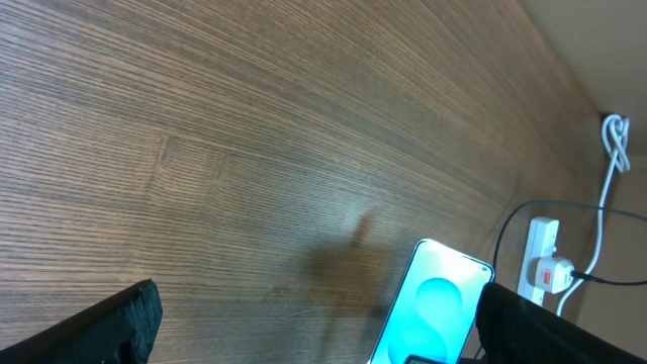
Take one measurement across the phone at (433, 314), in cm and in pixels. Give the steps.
True size ≈ 6.7 cm
Opposite edges: (394, 299), (470, 330)
Apparent size = √((470 - 394)² + (330 - 299)²) = 82 px
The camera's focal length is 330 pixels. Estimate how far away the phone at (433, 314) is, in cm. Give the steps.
Depth = focal length × true size / apparent size = 330 × 6.7 / 82 = 27.0 cm
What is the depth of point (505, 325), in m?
0.082
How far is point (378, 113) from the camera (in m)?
0.292
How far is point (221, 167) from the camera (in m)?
0.220
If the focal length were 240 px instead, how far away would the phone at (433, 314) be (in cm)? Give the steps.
Depth = focal length × true size / apparent size = 240 × 6.7 / 82 = 19.6 cm
